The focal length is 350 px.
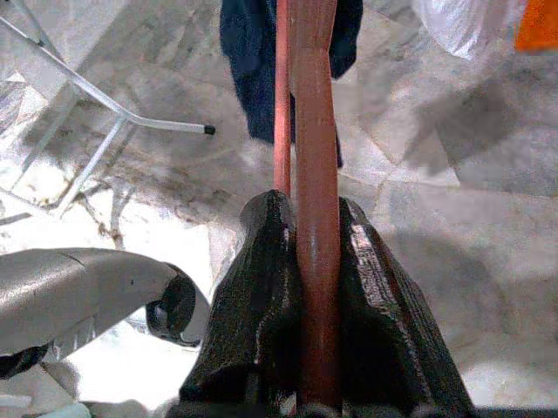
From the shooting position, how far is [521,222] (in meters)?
0.75

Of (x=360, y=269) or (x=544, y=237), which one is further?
(x=544, y=237)

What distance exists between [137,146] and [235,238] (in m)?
0.44

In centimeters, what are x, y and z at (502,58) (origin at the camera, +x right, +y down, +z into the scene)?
(57.4, -37.8, 90.3)

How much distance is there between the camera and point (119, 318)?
345 millimetres

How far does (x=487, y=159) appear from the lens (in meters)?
0.82

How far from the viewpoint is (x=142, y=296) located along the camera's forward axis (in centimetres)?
37.9

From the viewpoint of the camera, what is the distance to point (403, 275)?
0.07 m

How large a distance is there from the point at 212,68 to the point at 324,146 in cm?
113.1

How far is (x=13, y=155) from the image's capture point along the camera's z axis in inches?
45.38

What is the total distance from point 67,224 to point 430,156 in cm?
99.1

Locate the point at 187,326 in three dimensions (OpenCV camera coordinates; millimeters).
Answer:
(-118, 158, 463)

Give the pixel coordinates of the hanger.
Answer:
[316,219]

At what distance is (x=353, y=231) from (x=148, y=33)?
1403 millimetres

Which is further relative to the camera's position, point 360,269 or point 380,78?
point 380,78

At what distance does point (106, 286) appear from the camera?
0.33 m

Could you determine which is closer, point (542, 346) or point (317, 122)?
point (317, 122)

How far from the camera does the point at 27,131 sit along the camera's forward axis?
1179 mm
